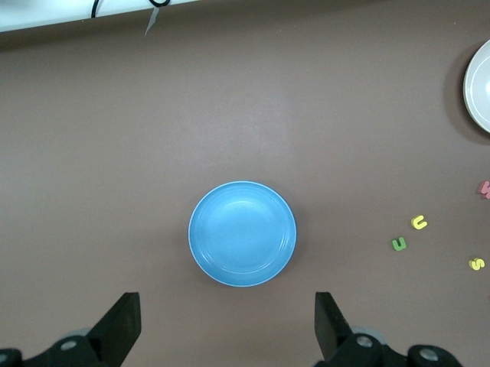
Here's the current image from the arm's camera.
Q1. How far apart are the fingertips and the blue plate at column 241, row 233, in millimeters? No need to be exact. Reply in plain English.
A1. Distance is 401 millimeters.

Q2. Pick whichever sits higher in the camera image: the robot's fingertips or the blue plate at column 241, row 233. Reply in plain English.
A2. The blue plate at column 241, row 233 is higher in the camera image.

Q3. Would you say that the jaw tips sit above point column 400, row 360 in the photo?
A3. Yes.

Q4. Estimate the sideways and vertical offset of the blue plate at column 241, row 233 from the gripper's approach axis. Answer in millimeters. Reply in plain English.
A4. It's 1 millimeter left and 61 millimeters down.

